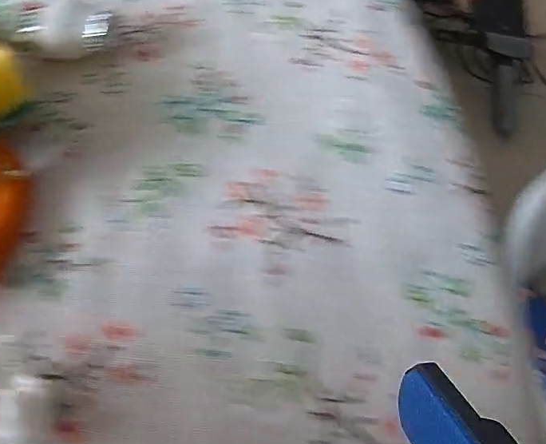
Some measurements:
Query: Which has more distance from the camera: the point at 11,285 or the point at 450,22? Reply in plain English.
Result: The point at 450,22 is further.
Query: Not the pixel distance, the real one: how far is the point at 376,419 from the point at 329,260? Reply in plain English.
Result: About 6.7 cm, straight-line.
Query: At what distance from the camera does the point at 376,419 appear? Reply in plain English.
Result: The depth is 17.0 cm.
